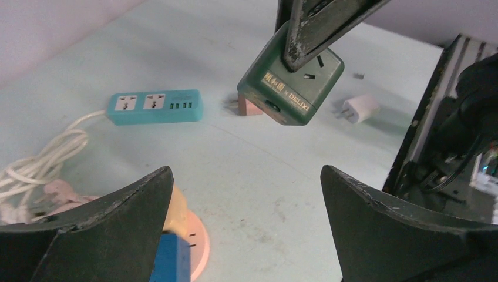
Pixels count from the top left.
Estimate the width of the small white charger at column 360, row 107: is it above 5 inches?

No

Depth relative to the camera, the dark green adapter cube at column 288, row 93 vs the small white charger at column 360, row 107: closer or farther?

Closer

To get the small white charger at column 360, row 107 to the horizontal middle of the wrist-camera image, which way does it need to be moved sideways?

Left

